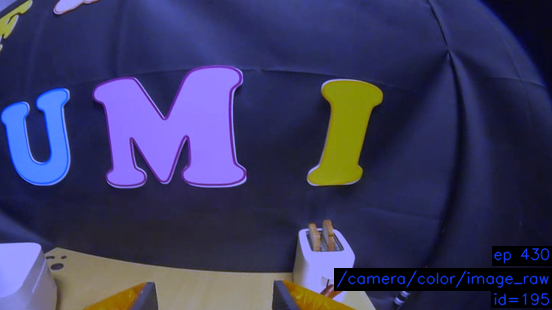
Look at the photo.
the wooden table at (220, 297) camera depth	0.52 m
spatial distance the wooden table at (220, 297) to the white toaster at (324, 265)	0.30 m
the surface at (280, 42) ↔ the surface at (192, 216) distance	0.54 m
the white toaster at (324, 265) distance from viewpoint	0.47 m
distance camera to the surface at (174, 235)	0.59 m
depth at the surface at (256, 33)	0.50 m
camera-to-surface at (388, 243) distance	0.64 m
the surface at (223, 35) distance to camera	0.49 m
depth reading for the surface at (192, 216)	0.57 m
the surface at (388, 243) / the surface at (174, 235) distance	0.65 m
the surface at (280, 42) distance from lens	0.50 m
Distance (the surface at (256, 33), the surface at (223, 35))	0.08 m
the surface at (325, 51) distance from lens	0.52 m
